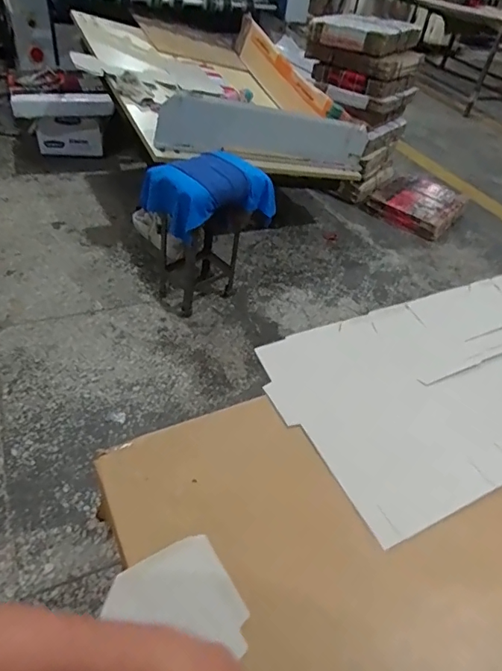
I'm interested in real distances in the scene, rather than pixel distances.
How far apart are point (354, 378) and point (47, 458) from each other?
946 mm

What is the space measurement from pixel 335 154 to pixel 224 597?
204.3 centimetres

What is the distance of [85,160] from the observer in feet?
8.662

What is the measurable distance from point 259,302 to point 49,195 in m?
1.222

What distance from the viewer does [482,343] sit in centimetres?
87.4

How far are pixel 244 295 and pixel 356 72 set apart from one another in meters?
1.305

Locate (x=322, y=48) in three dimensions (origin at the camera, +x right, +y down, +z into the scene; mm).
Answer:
(351, -1407, 2285)

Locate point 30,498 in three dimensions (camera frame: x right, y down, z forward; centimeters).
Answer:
(-57.1, 42.3, 121.6)

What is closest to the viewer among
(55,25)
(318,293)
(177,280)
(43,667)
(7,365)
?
(43,667)

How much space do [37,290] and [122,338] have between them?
36.3 centimetres

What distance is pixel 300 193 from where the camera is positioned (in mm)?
2643

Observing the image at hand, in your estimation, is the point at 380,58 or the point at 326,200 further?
the point at 326,200

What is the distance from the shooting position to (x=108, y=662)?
12.81 inches

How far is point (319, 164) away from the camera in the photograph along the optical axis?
85.43 inches

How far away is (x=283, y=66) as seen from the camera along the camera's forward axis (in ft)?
7.357

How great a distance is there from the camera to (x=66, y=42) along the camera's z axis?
2.396 m

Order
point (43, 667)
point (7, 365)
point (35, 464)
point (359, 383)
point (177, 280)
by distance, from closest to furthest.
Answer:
point (43, 667) → point (359, 383) → point (35, 464) → point (7, 365) → point (177, 280)

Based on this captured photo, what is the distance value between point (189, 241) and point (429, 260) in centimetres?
137.5

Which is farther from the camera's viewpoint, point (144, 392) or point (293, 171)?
point (293, 171)

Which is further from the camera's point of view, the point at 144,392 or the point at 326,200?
the point at 326,200

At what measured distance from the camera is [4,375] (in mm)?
1461

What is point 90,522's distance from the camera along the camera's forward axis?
1205 mm

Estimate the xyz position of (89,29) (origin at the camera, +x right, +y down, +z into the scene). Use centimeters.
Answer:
(-70.7, -134.1, 205.1)
